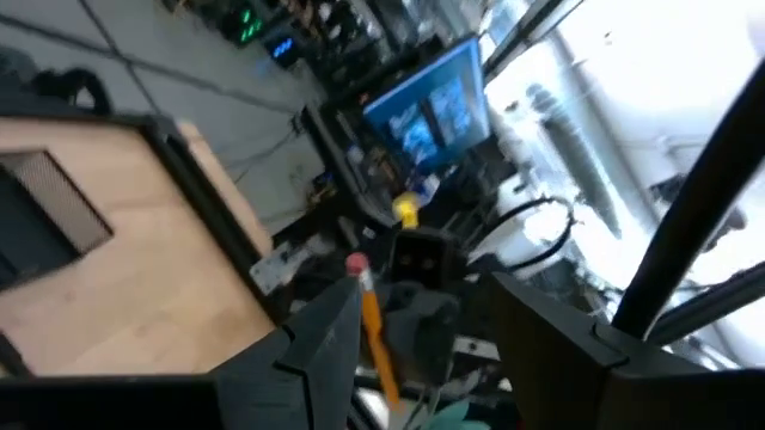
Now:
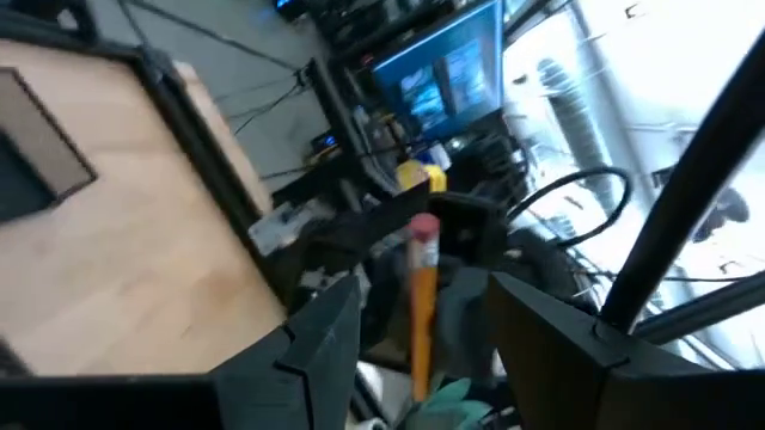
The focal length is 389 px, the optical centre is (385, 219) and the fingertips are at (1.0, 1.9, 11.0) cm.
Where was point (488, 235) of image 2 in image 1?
[446, 263]
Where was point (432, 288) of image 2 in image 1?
[377, 311]
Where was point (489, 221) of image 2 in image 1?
[446, 251]
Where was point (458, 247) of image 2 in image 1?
[420, 275]
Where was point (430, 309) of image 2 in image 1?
[380, 328]
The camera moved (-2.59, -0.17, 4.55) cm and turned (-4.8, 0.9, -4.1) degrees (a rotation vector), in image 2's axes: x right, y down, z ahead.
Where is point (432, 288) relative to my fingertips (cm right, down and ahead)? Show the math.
Match in image 1: (377, 311)
Lens distortion: small
With the camera's turn undone = (377, 311) rotated by (4.8, -0.9, 4.1) degrees = (366, 276)
Disparity in x = 366 − 432 = -66 px
Pixels from centre = 366 − 385 = -19 px
Depth = (focal length × move right − pixels from centre × move ahead) ÷ disparity = (389 × (-2.59) − (-19) × 4.55) ÷ (-66) = (-1007.51 − (-86.45)) ÷ (-66) = -921.06 ÷ (-66) = 14.0 cm
Right of the camera = (x − centre x) × depth ÷ focal length = (432 − 385) × 14.0 ÷ 389 = 1.7 cm
Down from the camera = (y − centre y) × depth ÷ focal length = (288 − 219) × 14.0 ÷ 389 = 2.5 cm
From the fingertips = (right, down, depth) − fingertips = (1.7, 2.5, 14.0) − (1.0, 1.9, 11.0) = (0.7, 0.6, 3.0) cm
Would the fingertips close on that exact spot? no
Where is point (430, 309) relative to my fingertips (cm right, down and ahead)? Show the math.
Match in image 1: (380, 328)
Lens distortion: small
With the camera's turn undone = (380, 328) rotated by (4.8, -0.9, 4.1) degrees = (368, 293)
Disparity in x = 368 − 430 = -62 px
Pixels from centre = 368 − 385 = -17 px
Depth = (focal length × move right − pixels from centre × move ahead) ÷ disparity = (389 × (-2.59) − (-17) × 4.55) ÷ (-62) = (-1007.51 − (-77.35)) ÷ (-62) = -930.16 ÷ (-62) = 15.0 cm
Right of the camera = (x − centre x) × depth ÷ focal length = (430 − 385) × 15.0 ÷ 389 = 1.7 cm
Down from the camera = (y − centre y) × depth ÷ focal length = (309 − 219) × 15.0 ÷ 389 = 3.5 cm
From the fingertips = (right, down, depth) − fingertips = (1.7, 3.5, 15.0) − (1.0, 1.9, 11.0) = (0.7, 1.6, 4.0) cm
Would the fingertips close on that exact spot? no
